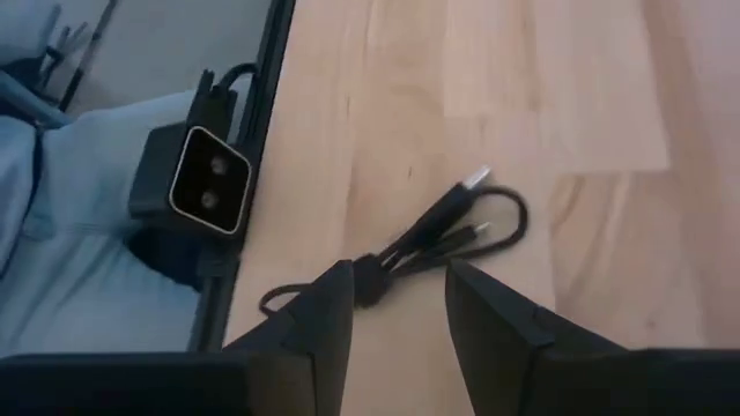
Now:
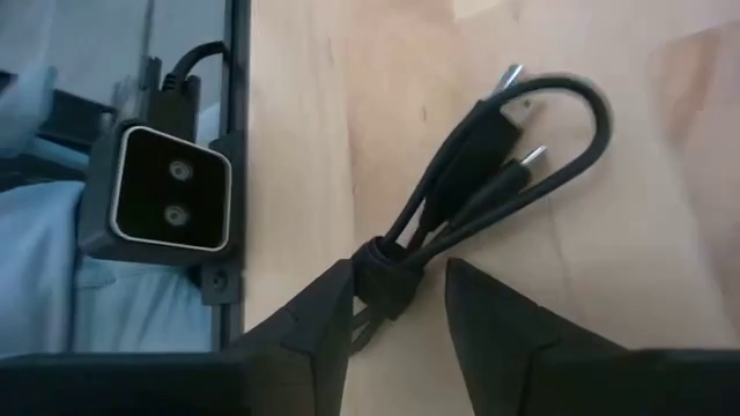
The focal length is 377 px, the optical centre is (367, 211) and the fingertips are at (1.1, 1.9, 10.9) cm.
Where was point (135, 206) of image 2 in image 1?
[185, 187]
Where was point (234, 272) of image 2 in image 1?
[233, 253]
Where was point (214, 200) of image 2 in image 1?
[235, 194]
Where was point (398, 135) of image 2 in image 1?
[388, 182]
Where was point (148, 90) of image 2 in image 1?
[203, 96]
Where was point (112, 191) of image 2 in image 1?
[174, 173]
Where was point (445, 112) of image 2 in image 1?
[425, 176]
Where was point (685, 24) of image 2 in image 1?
[572, 165]
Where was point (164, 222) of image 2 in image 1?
[200, 203]
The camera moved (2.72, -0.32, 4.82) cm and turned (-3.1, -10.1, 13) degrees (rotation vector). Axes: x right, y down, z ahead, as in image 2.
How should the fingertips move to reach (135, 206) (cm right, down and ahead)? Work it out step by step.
In image 1: (185, 187)
Lens distortion: small
Corrected for the turn = (185, 187) rotated by (3.1, 10.1, -13) degrees = (258, 201)
Disparity in x = 258 − 135 = 123 px
Pixels from centre = 258 − 367 = -109 px
Depth = (focal length × move right − pixels from centre × move ahead) ÷ disparity = (377 × 2.72 − (-109) × 4.82) ÷ 123 = (1025.44 − (-525.38)) ÷ 123 = 1550.82 ÷ 123 = 12.6 cm
Right of the camera = (x − centre x) × depth ÷ focal length = (135 − 367) × 12.6 ÷ 377 = -7.8 cm
Down from the camera = (y − centre y) × depth ÷ focal length = (206 − 211) × 12.6 ÷ 377 = -0.2 cm
From the fingertips = (right, down, depth) − fingertips = (-7.8, -0.2, 12.6) − (1.1, 1.9, 10.9) = (-8.9, -2.1, 1.7) cm
Would the fingertips close on that exact spot? no
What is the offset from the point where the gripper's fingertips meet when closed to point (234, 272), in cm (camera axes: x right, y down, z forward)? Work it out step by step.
In image 1: (233, 253)
Lens distortion: small
Corrected for the turn = (233, 253) rotated by (3.1, 10.1, -13) degrees = (314, 252)
Disparity in x = 314 − 234 = 80 px
Pixels from centre = 314 − 367 = -53 px
Depth = (focal length × move right − pixels from centre × move ahead) ÷ disparity = (377 × 2.72 − (-53) × 4.82) ÷ 80 = (1025.44 − (-255.46)) ÷ 80 = 1280.9 ÷ 80 = 16.0 cm
Right of the camera = (x − centre x) × depth ÷ focal length = (234 − 367) × 16.0 ÷ 377 = -5.6 cm
Down from the camera = (y − centre y) × depth ÷ focal length = (272 − 211) × 16.0 ÷ 377 = 2.6 cm
From the fingertips = (right, down, depth) − fingertips = (-5.6, 2.6, 16.0) − (1.1, 1.9, 10.9) = (-6.7, 0.7, 5.1) cm
Would the fingertips close on that exact spot? no
